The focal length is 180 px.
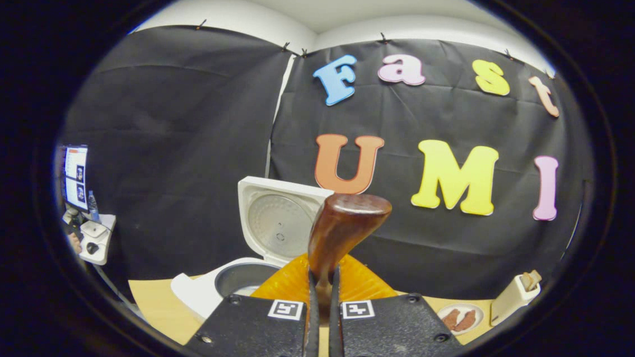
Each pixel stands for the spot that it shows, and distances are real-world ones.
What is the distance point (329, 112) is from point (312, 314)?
35.73 inches

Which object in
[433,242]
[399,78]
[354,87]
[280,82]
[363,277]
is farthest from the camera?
[280,82]

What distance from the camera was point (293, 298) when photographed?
74mm

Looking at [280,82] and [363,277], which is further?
[280,82]

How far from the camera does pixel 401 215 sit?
0.625m

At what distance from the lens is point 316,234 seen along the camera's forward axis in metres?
0.088

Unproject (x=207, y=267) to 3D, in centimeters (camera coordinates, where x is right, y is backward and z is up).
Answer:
(-68.6, -82.2, -62.1)

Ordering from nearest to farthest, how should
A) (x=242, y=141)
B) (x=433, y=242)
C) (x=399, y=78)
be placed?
1. (x=433, y=242)
2. (x=399, y=78)
3. (x=242, y=141)

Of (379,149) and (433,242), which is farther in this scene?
(379,149)

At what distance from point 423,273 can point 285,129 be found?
1.070m

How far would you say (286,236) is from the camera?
391 millimetres

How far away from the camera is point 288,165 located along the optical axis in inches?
37.03

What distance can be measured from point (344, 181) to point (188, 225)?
2.883 feet

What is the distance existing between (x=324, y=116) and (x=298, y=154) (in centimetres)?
25.9

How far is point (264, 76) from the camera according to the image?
967 millimetres

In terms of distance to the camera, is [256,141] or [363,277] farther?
[256,141]

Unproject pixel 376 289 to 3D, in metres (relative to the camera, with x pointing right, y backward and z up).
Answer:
(0.033, -0.078, -0.071)

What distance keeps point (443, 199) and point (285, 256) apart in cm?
58.8

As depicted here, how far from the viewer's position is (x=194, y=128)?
80.8 cm

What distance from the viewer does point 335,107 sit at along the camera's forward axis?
2.729 ft

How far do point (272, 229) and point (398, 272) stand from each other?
0.562 m

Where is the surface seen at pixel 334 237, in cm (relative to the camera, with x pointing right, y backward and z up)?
(0.8, -8.2, -3.2)

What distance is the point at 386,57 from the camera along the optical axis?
0.697m
